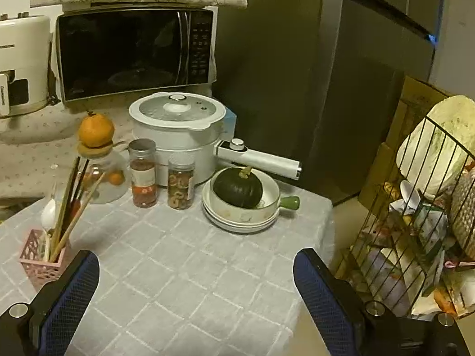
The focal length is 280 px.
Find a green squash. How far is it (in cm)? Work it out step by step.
Location: (237, 187)
Edges: (212, 187), (262, 187)
Apparent span = 262 - 212 = 50 px
Physical span: about 10.3 cm
Distance = focal length * physical span / apparent span = 280 * 10.3 / 50 = 57.7 cm
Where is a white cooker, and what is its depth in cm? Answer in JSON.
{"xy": [182, 122], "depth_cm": 58.5}
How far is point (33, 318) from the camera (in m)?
0.066
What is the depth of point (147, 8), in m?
0.637
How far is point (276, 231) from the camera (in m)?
0.583
